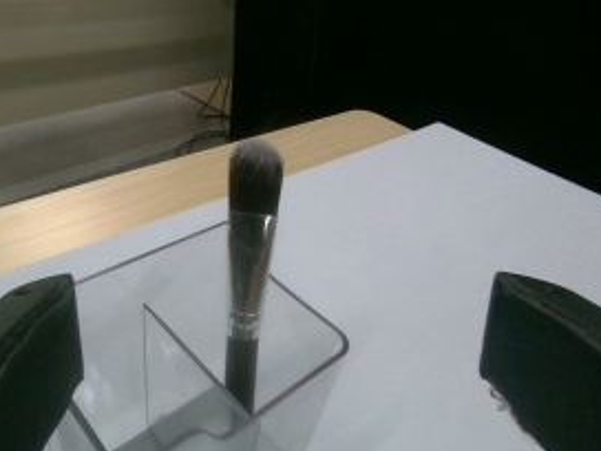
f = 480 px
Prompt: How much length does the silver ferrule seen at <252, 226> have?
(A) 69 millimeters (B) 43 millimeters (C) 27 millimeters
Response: B

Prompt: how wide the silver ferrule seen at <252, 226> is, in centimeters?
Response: 1.2 centimeters.

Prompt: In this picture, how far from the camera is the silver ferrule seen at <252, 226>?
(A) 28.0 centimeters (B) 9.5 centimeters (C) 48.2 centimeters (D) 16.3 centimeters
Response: D

